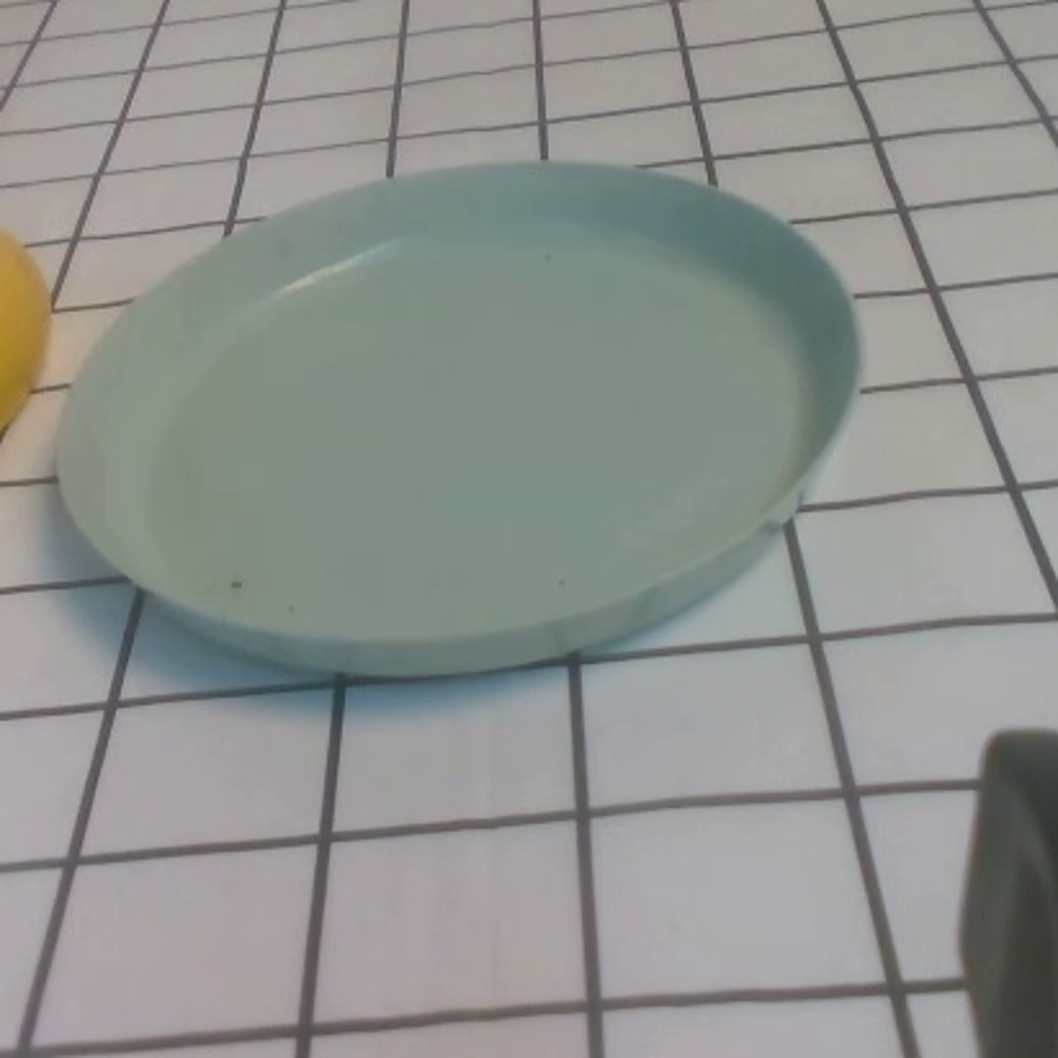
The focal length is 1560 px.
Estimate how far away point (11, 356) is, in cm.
41.3
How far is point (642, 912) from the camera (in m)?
0.28
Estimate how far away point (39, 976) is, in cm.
29.0
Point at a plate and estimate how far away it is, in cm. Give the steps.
Position in the image: (467, 418)
Opposite edges: (62, 491), (858, 350)
Span in the image = √((858 - 62)² + (491 - 350)²) = 808 px
Actual span ≈ 19.1 cm
Distance = focal length × actual span / span in the image = 1560 × 19.1 / 808 = 36.9 cm
